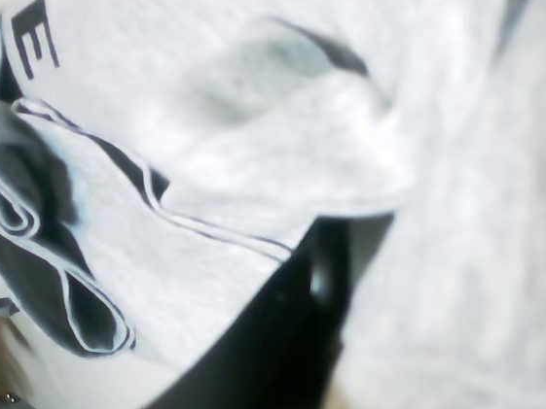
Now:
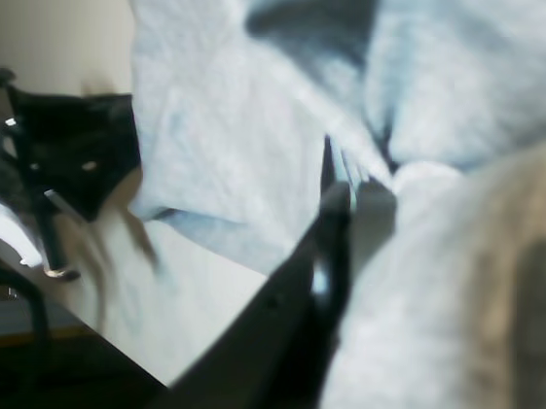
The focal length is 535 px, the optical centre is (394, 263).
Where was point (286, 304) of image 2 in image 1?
on the gripper
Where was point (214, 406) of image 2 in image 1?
on the gripper
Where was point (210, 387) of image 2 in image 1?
on the gripper
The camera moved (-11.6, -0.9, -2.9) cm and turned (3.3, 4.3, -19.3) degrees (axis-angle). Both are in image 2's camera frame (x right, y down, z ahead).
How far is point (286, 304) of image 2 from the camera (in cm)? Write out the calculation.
In image 1: it moves with the camera, so can't triangulate
Depth by eye ≈ 8.3 cm
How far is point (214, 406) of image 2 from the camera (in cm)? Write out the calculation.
In image 1: it moves with the camera, so can't triangulate
Depth by eye ≈ 6.4 cm
